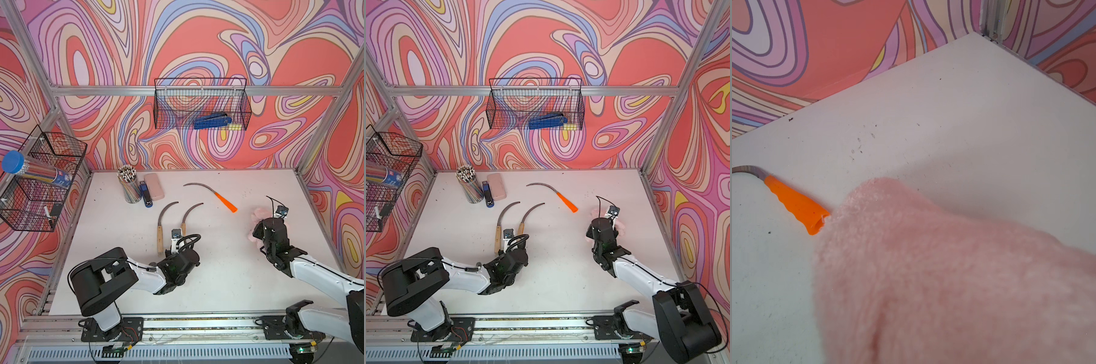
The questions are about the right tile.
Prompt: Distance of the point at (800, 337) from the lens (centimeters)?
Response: 18.9 cm

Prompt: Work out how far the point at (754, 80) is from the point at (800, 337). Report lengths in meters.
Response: 0.429 m

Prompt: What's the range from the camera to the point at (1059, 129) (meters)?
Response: 0.274 m

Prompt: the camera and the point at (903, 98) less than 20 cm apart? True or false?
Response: False

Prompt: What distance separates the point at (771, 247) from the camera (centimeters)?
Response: 24.5 cm

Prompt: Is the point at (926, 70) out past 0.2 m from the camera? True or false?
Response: True

